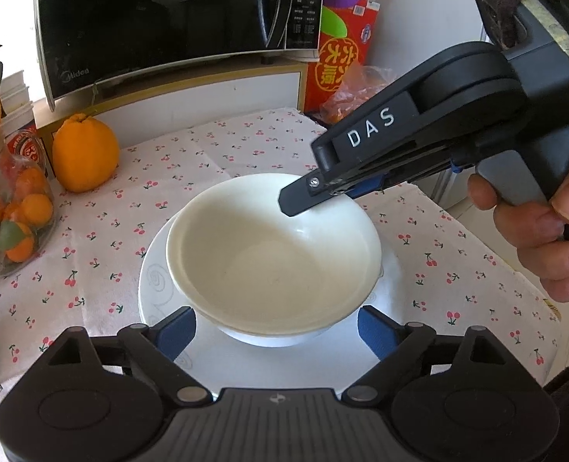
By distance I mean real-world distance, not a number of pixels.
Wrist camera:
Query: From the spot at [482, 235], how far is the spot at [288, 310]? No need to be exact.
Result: 89 cm.
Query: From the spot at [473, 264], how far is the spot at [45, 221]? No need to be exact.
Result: 46 cm.
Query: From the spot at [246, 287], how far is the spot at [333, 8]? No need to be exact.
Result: 56 cm.
